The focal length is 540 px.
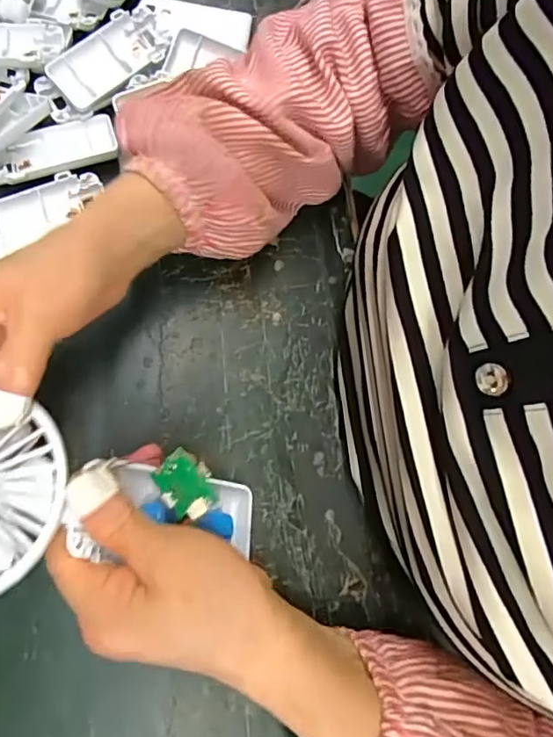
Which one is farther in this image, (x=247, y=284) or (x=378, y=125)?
(x=247, y=284)

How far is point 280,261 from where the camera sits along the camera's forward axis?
0.37m

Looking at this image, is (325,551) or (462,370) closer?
(462,370)

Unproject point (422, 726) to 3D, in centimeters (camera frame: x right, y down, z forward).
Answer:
(5.5, 14.0, 26.4)

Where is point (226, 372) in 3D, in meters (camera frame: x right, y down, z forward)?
(-0.035, -0.003, 0.357)

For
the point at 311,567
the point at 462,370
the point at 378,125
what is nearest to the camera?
the point at 462,370

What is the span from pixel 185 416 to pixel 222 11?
319 mm

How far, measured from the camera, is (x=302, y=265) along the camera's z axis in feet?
1.24

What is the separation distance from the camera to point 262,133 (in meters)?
0.27

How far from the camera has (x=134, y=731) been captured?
1.048ft

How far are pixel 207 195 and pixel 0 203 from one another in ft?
0.56

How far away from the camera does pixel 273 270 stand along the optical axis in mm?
374

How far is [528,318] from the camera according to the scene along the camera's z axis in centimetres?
21.5

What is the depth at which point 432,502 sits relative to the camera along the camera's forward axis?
0.25 metres

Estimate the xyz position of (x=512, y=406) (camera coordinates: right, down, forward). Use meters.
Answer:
(0.084, 0.009, 0.223)

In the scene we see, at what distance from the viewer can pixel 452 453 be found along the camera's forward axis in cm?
24.2

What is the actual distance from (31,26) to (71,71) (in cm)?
5.8

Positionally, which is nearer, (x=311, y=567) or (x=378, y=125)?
(x=378, y=125)

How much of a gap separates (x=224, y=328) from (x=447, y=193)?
16.8 centimetres

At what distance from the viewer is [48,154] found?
0.36 m

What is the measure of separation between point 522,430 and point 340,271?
187 millimetres

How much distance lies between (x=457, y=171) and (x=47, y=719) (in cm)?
34.9

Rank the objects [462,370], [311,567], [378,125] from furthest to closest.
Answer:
[311,567] → [378,125] → [462,370]
